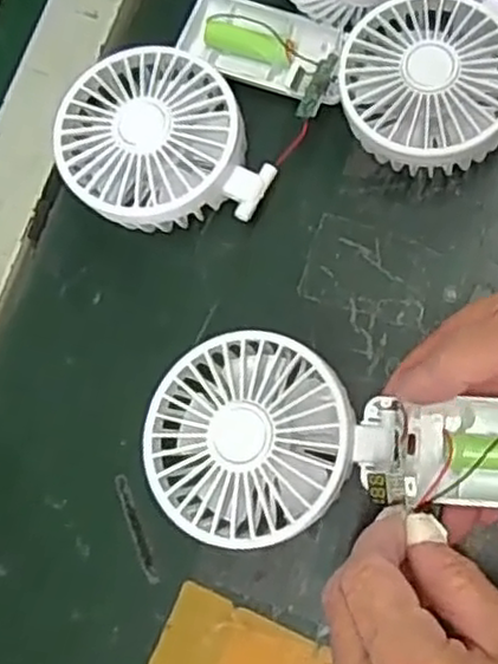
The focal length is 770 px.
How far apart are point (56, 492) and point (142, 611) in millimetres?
69

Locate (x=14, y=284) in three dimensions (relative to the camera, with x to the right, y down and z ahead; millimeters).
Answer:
(-114, -26, 415)

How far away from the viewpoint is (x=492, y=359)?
0.954 feet

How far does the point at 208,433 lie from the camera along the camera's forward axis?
1.104 ft

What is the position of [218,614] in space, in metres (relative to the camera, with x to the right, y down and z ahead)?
(-0.011, 0.124, 0.366)

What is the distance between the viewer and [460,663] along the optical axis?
25.0cm

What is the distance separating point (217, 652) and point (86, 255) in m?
0.20

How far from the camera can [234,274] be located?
0.40m

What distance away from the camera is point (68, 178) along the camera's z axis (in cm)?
38.1

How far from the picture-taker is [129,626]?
0.37 m

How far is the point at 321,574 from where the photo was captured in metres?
0.36

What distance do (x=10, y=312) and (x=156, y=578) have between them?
149 millimetres

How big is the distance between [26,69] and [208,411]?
0.718 ft

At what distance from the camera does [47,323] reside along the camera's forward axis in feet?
1.35

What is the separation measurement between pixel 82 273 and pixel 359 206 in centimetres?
14.5

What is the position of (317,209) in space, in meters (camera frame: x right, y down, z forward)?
(0.036, -0.063, 0.393)

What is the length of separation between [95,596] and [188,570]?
0.142ft

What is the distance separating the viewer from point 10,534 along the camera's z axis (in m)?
0.39
